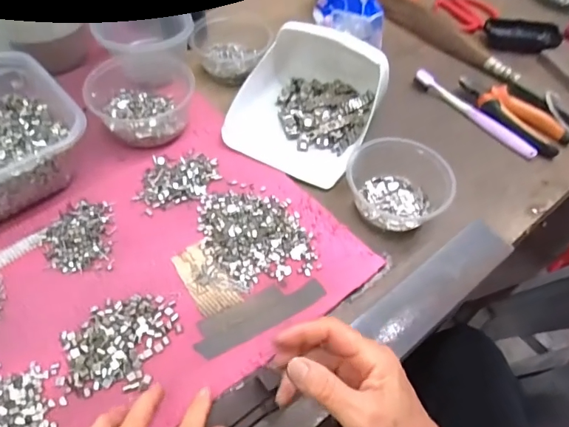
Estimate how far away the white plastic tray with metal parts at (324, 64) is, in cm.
52.6
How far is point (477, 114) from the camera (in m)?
0.576
